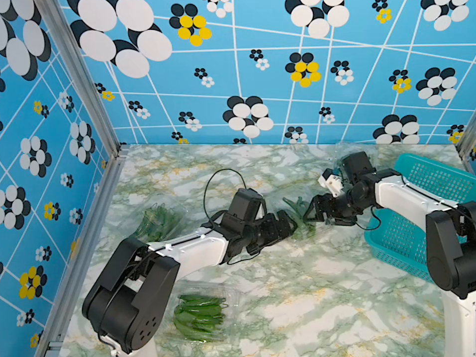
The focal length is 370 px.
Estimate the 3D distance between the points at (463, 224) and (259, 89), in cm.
69.3
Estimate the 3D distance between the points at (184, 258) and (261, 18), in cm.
66.3
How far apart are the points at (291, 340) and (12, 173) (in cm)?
71.3
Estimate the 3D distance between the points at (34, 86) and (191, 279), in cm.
59.6
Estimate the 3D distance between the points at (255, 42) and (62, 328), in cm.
86.7
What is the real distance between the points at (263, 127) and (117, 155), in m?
0.502
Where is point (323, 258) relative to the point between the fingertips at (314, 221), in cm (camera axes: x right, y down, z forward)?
2.0, 9.7, -2.0
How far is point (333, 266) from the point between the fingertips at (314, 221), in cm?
12.9
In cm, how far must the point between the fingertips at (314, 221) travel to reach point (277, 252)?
13.1
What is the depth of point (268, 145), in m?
1.234
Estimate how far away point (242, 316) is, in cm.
87.7
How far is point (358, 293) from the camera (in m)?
0.915
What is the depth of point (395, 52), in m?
1.005
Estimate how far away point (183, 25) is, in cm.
94.9
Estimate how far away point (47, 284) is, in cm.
91.1
